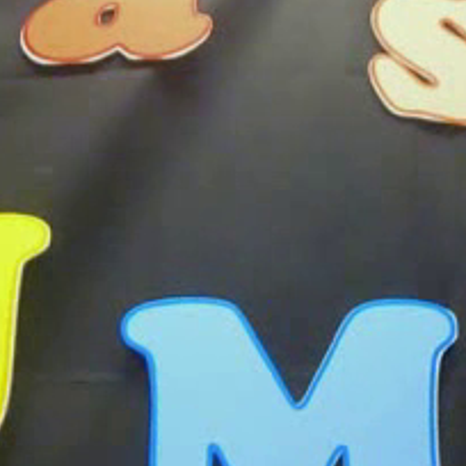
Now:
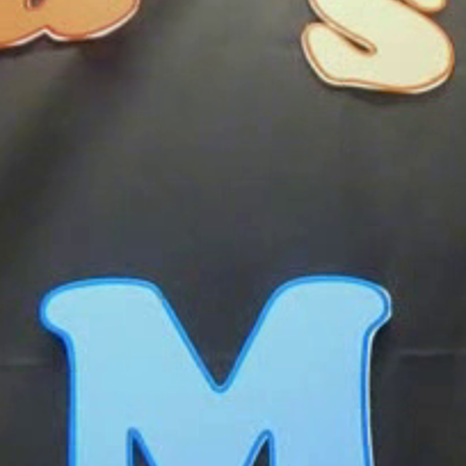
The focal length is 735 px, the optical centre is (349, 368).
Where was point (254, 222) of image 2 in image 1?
[327, 245]
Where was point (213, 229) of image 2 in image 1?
[288, 251]
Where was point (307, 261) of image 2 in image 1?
[378, 284]
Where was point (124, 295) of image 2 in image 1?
[204, 314]
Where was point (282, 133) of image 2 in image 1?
[350, 160]
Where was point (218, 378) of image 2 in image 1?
[296, 395]
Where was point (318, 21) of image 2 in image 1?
[383, 52]
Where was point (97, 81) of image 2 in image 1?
[169, 101]
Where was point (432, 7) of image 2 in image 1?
out of view
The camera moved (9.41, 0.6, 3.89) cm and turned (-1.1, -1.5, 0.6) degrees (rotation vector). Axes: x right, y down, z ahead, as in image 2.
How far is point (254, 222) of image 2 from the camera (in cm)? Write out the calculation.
Match in image 1: (327, 245)
Lens distortion: too large to triangulate
Depth ≈ 73.8 cm
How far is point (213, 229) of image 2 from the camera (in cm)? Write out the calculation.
Match in image 1: (288, 251)
Lens distortion: too large to triangulate
Depth ≈ 73.0 cm
